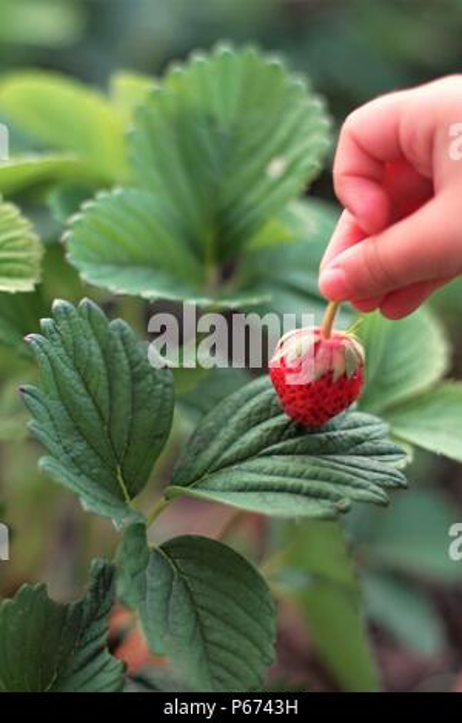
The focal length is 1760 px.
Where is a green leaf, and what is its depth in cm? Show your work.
Location: (287, 460)
Edge pixels: (185, 451), (401, 463)
Span in the image = sqrt((401 - 185)**2 + (463 - 451)**2) = 216 px
Real span ~ 6.0 cm
Depth = focal length * real span / span in the image = 1760 * 6.0 / 216 = 48.9 cm
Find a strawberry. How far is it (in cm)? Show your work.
Location: (318, 373)
Edge pixels: (296, 420), (333, 309)
Span in the image = sqrt((333 - 296)**2 + (420 - 309)**2) = 117 px
Real span ~ 3.2 cm
Depth = focal length * real span / span in the image = 1760 * 3.2 / 117 = 48.1 cm
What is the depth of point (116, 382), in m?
0.497
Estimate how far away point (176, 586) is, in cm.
48.6
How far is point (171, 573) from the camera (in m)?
0.489
